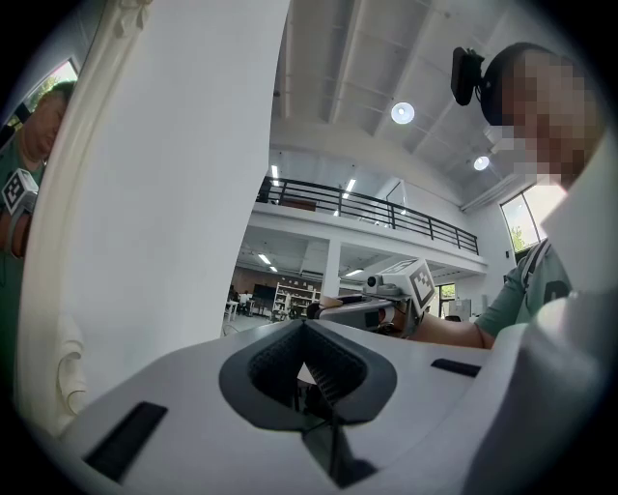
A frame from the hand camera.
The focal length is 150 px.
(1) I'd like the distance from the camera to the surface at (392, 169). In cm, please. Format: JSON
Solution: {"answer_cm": 338.7}
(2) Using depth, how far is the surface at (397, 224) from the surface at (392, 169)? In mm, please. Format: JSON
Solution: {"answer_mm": 1791}
